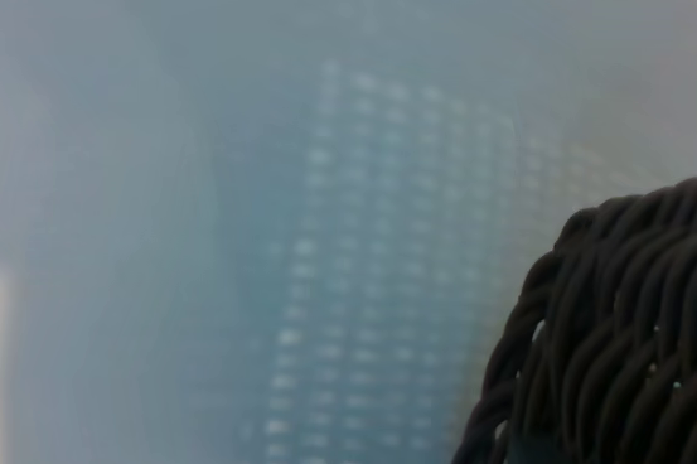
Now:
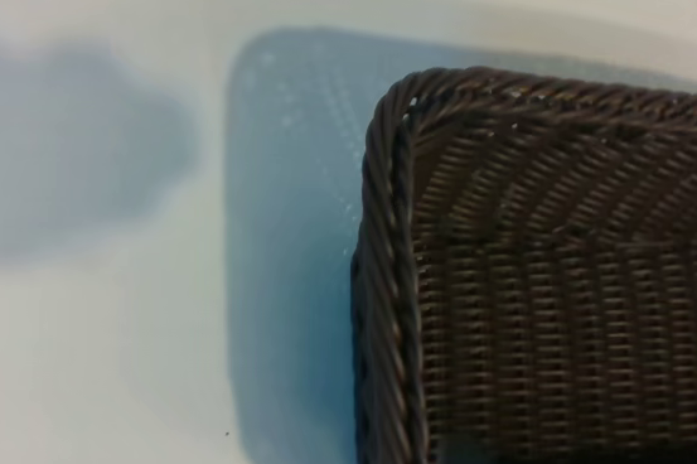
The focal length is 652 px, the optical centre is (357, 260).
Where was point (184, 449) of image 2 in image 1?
out of view
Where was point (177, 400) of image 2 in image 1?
out of view
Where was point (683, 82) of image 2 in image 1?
out of view
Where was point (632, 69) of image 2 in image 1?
out of view
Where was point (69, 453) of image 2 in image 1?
out of view
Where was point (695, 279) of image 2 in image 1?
out of view
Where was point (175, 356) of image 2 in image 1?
out of view
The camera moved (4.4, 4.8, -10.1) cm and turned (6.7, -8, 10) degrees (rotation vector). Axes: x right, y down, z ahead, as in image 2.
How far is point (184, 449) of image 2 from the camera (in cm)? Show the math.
Same point in image 1: out of view, so can't triangulate
Estimated depth ≈ 18.6 cm
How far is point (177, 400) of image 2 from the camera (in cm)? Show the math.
Same point in image 1: out of view, so can't triangulate
Estimated depth ≈ 18.6 cm
